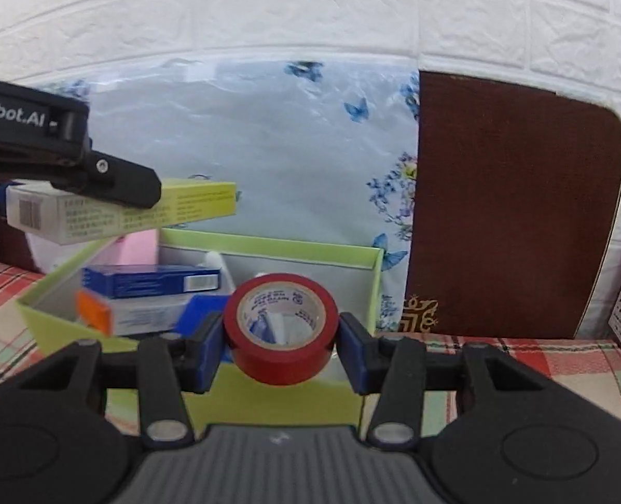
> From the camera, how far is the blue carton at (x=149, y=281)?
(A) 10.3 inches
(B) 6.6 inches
(A)
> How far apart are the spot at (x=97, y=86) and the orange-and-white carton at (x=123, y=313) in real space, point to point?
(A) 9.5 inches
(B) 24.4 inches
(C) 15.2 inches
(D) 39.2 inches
(A)
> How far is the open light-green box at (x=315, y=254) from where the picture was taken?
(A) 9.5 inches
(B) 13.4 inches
(B)
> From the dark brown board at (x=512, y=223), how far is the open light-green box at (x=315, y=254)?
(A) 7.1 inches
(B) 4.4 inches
(A)
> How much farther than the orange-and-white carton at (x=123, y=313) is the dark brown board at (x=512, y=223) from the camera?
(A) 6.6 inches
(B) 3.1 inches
(B)
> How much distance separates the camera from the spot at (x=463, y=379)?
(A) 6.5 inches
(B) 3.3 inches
(B)
